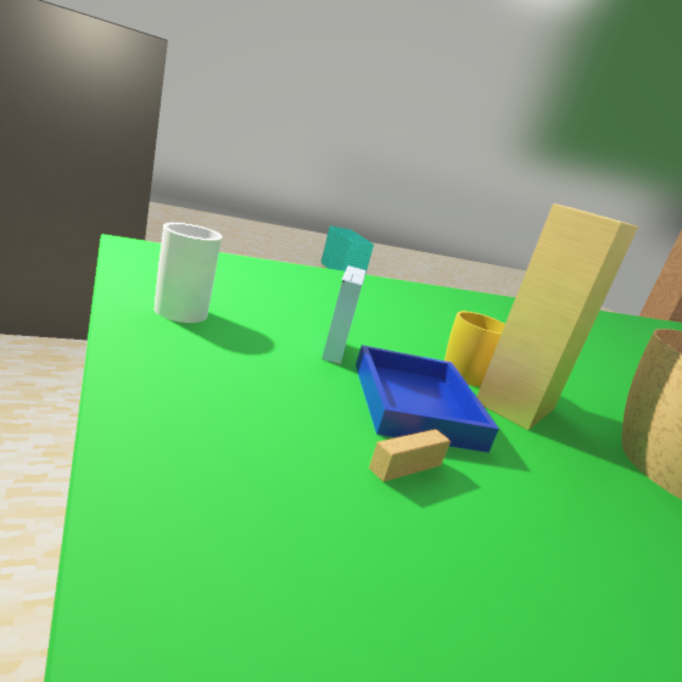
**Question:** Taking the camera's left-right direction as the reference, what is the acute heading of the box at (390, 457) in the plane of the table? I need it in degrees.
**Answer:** 37°

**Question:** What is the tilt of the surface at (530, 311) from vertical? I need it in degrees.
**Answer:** 0°

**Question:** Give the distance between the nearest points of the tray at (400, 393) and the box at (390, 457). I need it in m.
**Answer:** 0.015 m

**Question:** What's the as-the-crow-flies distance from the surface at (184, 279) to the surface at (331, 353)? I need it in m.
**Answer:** 0.146 m

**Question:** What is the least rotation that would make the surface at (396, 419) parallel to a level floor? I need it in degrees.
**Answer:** 90°

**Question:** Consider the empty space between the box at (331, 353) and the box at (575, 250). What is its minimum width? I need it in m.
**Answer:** 0.127 m

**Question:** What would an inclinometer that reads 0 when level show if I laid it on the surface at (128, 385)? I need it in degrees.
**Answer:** 0°

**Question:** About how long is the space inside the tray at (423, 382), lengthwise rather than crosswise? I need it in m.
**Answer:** 0.105 m

